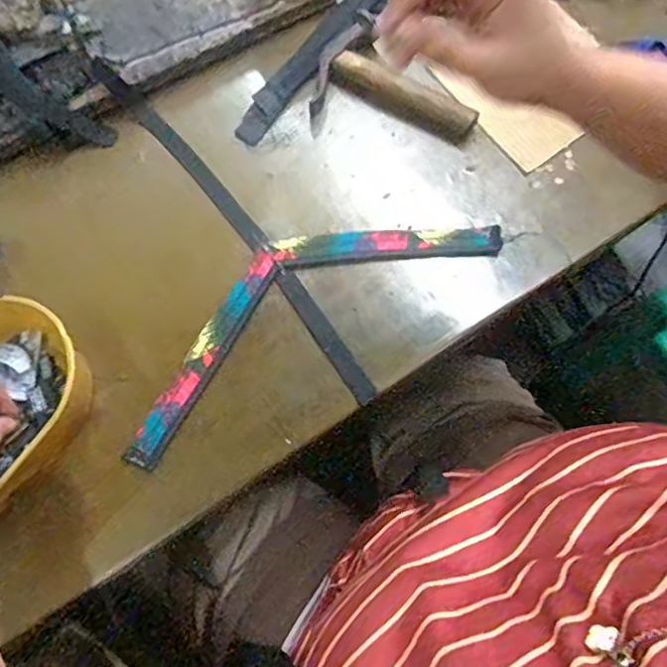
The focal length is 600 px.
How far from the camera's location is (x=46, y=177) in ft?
1.82

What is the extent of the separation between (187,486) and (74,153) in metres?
0.33

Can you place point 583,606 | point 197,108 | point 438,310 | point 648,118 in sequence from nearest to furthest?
point 583,606, point 648,118, point 438,310, point 197,108

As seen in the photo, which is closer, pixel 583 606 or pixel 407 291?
pixel 583 606

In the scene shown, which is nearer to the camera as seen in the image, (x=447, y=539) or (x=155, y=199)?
(x=447, y=539)

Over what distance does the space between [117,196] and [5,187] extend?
3.91 inches

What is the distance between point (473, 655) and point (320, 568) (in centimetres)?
41.1

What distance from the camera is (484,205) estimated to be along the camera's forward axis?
55.5cm

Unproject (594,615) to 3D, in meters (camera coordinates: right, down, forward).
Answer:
(0.103, 0.112, 0.236)

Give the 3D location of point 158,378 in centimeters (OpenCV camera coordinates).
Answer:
(-14.7, 3.8, 50.0)

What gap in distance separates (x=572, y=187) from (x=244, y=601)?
0.52 meters

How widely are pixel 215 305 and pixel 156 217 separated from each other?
107 mm

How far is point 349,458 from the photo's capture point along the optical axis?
66.5cm

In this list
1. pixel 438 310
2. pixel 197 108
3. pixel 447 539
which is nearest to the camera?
pixel 447 539

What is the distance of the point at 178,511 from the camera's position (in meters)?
0.46

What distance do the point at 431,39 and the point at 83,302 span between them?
37.0cm

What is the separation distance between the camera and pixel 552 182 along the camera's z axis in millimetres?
571

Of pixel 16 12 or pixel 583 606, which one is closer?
pixel 583 606

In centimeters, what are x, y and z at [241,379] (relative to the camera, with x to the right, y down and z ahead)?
(-7.6, 3.8, 49.6)

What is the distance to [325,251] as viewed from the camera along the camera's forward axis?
53.6 centimetres

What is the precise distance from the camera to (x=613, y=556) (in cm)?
25.3

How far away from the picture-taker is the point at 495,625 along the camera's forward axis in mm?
255

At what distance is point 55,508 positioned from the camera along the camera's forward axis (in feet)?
1.47
